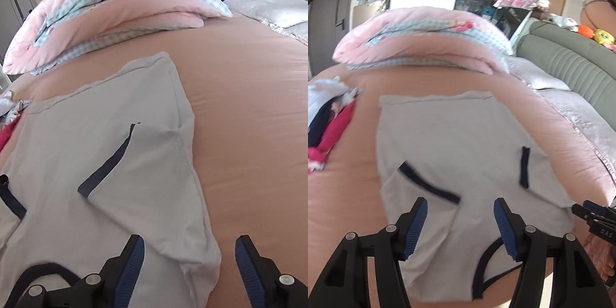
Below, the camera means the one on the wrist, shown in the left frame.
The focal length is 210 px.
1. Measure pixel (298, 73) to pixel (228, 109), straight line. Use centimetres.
18.0 cm.
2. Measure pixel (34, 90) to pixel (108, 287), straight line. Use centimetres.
81.9 cm.
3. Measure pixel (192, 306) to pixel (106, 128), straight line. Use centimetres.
23.8 cm.
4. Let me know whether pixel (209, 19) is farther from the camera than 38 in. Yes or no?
No.
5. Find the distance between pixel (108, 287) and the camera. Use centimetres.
6.8 cm.
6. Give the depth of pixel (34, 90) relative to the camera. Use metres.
0.681 m.
